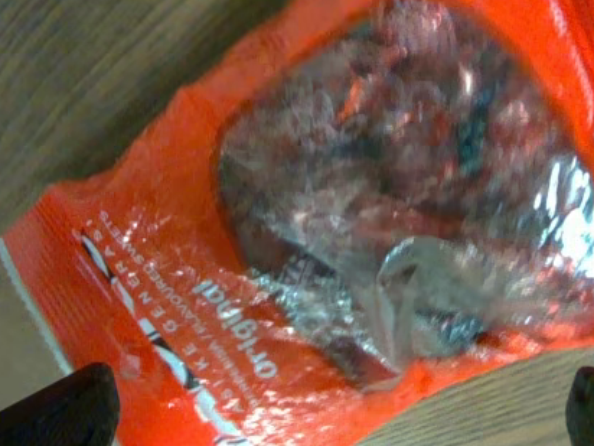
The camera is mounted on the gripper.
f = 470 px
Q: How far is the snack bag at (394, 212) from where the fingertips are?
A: 3.9 cm
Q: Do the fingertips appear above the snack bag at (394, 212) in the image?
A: no
